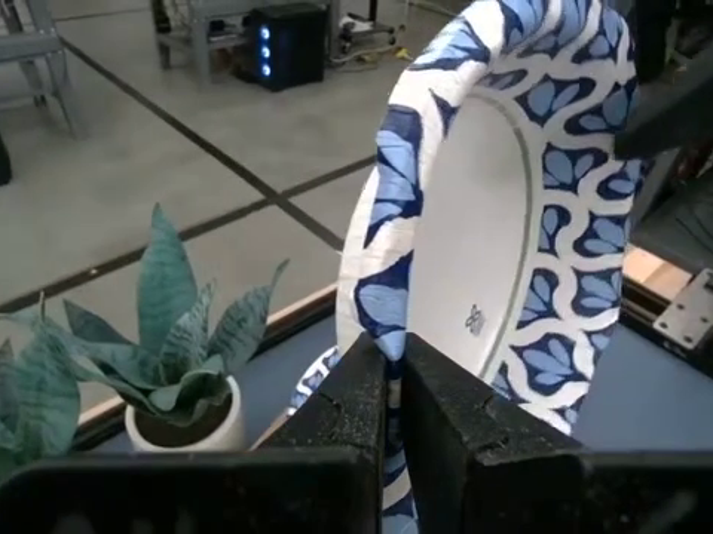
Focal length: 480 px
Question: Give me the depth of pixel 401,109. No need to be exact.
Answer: approx. 4 inches

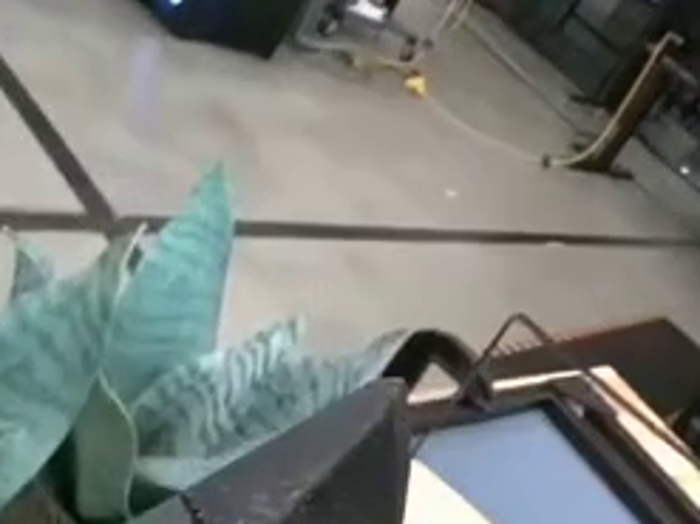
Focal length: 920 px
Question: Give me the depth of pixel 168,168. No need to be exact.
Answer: approx. 122 inches

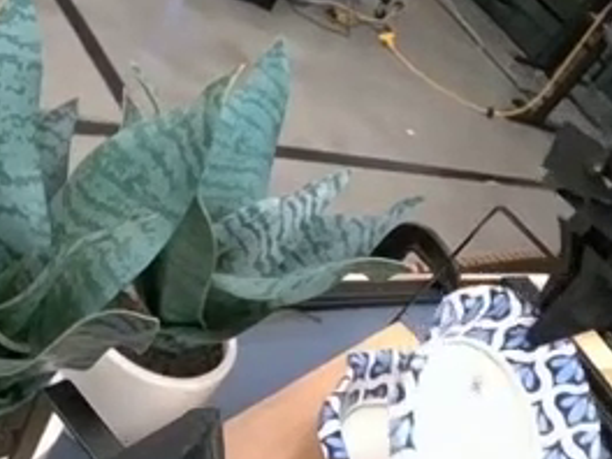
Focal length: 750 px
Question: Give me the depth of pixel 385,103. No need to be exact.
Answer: approx. 164 inches

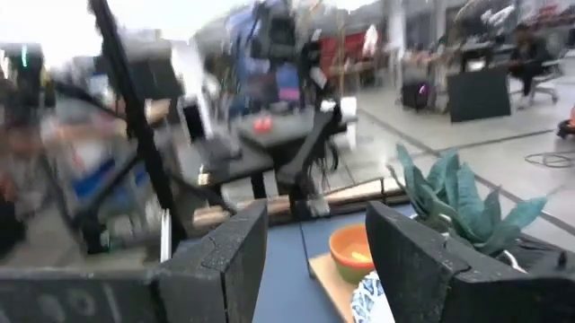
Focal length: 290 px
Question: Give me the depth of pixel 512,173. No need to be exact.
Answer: approx. 119 inches

